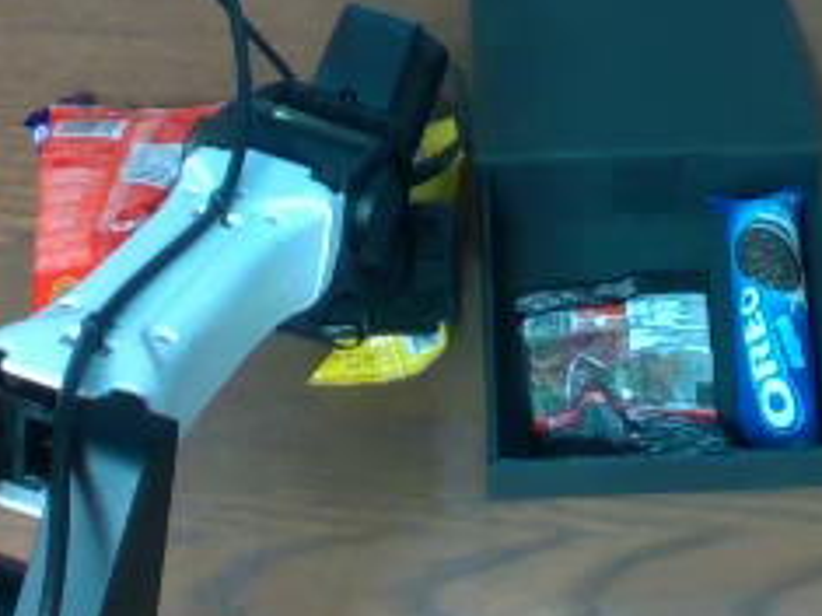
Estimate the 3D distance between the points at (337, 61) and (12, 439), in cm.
28.1
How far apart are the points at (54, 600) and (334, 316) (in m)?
0.374
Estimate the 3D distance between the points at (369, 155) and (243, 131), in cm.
5.2
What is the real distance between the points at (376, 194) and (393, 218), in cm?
4.5
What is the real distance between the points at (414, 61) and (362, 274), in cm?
10.3
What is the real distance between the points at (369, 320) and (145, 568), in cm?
34.7
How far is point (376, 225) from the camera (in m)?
0.678
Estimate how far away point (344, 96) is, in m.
0.720
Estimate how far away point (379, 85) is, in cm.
72.1
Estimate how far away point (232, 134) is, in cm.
64.7
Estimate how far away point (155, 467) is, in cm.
47.2
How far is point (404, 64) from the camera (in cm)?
72.9
